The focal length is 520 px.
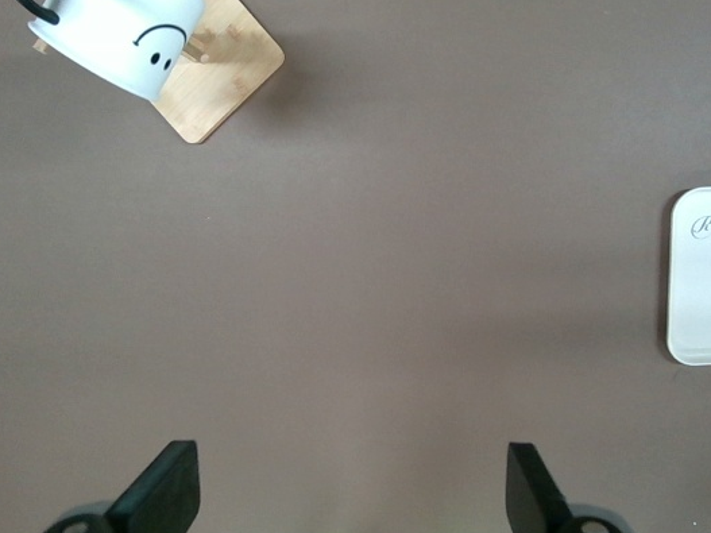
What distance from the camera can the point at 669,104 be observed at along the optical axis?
1.952 ft

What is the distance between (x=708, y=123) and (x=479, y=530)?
0.594 m

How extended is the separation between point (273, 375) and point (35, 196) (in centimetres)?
38.0

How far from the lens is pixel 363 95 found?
0.630 metres

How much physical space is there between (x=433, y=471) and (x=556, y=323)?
25.5 centimetres

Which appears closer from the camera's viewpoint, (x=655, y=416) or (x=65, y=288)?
(x=655, y=416)

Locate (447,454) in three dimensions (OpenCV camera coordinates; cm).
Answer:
(12.2, 24.9, 68.3)

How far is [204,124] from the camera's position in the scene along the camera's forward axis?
25.37 inches

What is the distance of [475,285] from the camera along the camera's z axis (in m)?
0.648

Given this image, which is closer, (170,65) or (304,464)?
(170,65)

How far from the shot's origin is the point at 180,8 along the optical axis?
1.242 feet

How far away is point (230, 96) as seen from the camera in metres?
0.637

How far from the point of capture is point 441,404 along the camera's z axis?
674mm

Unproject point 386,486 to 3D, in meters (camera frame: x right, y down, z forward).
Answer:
(0.042, 0.297, 0.698)

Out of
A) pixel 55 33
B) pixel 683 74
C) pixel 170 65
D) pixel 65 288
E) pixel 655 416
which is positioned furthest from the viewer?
pixel 65 288

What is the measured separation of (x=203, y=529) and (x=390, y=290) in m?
0.430

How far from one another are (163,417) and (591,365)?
1.864 ft

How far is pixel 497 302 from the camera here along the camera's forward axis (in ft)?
2.128

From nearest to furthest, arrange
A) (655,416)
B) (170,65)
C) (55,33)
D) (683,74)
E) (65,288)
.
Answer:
(55,33) → (170,65) → (683,74) → (655,416) → (65,288)

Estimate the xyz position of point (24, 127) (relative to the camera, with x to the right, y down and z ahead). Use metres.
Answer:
(-0.413, -0.174, 0.677)

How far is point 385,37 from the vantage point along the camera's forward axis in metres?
0.618

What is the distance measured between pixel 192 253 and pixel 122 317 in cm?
13.1
